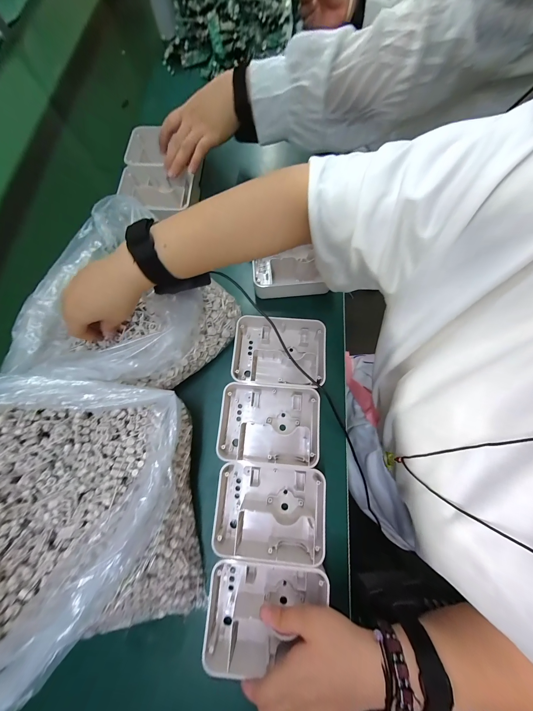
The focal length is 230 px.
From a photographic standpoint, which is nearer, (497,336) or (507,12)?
(497,336)

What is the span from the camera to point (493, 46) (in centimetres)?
33.7

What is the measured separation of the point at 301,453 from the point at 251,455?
0.070 metres

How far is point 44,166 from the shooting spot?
2.674 feet

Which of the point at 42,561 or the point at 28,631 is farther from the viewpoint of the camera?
the point at 42,561

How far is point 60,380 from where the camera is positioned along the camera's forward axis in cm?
23.1

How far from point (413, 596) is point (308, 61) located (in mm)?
666

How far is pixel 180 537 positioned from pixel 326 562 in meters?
0.171

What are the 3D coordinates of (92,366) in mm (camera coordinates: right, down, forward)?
(-187, 12, 253)

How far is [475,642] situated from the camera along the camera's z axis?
23.1 centimetres

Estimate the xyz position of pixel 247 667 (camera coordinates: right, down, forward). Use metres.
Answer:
(-0.020, 0.320, 0.241)

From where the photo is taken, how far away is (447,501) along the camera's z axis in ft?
0.632

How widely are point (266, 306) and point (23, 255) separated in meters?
1.145

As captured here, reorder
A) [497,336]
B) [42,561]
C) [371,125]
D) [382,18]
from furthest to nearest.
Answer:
1. [371,125]
2. [382,18]
3. [42,561]
4. [497,336]

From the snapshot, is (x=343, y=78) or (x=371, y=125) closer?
(x=343, y=78)

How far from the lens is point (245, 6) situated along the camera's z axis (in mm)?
528

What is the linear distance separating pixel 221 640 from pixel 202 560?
7.4cm

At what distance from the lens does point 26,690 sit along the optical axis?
15.7cm

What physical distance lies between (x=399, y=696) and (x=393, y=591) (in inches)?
2.77

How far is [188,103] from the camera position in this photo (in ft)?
1.220

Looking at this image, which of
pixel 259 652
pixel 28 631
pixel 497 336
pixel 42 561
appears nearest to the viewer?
pixel 497 336

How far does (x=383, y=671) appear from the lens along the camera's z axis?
201mm

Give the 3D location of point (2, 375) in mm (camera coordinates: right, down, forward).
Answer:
(-242, 18, 215)
